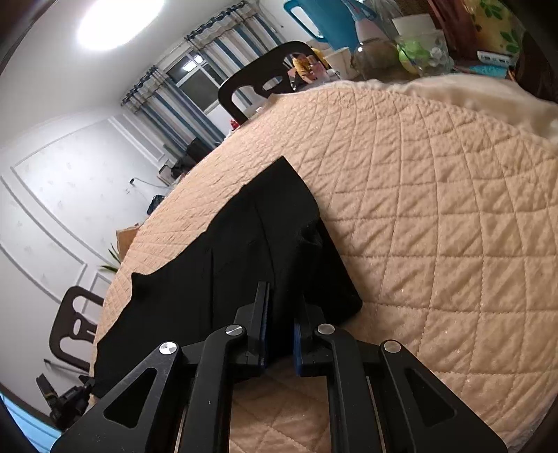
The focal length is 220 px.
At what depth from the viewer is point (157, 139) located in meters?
3.612

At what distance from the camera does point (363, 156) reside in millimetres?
186

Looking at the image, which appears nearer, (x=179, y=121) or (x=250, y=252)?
(x=250, y=252)

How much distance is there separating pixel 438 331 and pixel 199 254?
23.0 centimetres

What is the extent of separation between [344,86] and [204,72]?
14.492 feet

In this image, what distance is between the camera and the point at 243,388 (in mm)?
117

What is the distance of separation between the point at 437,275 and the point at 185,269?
247 millimetres

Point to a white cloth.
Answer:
(488, 97)

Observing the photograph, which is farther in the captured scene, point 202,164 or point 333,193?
point 202,164

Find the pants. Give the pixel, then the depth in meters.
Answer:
[243, 251], 0.180 meters

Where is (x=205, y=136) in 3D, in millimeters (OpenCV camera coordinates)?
(-1452, -1977, 3872)

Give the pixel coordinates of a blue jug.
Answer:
(324, 21)

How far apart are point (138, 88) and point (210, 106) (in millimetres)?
1622

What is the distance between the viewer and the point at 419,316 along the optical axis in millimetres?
84

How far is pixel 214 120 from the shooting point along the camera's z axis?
12.365 ft

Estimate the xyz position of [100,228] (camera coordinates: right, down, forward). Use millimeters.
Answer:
(-1762, -61, 1609)

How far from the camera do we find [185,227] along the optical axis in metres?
0.377

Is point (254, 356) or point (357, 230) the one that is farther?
point (357, 230)

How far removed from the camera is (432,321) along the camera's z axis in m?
0.078

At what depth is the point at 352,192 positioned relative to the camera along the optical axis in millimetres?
169
